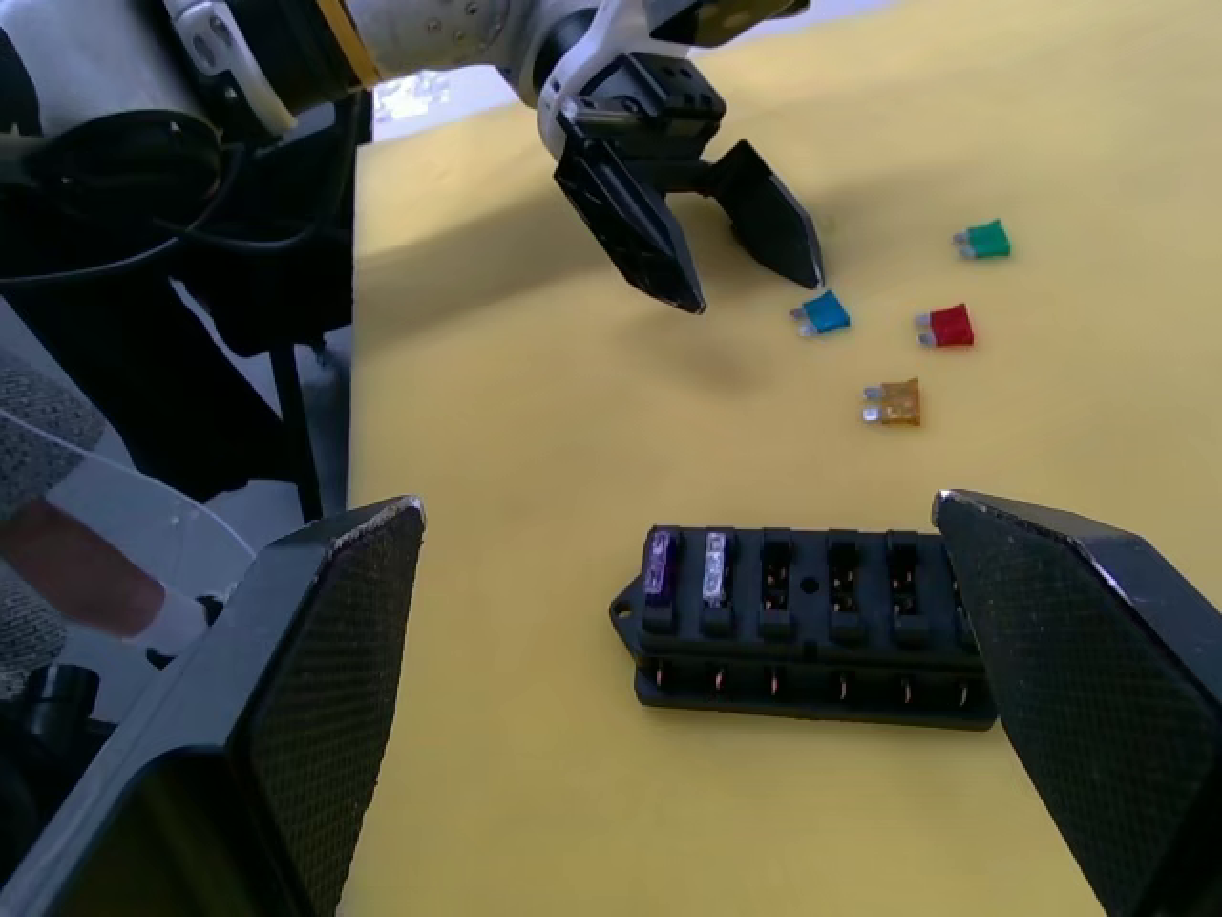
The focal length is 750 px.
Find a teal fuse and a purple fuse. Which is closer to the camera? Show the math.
Teal fuse: at (821, 316), depth ≈ 27.9 cm
Purple fuse: at (659, 558), depth ≈ 20.1 cm
Comparison: 20.1 < 27.9
Closer to the camera: purple fuse
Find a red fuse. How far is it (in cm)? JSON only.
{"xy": [948, 325], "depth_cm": 26.4}
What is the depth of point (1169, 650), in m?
0.062
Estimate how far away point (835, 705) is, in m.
0.190
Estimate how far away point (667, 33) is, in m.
0.275
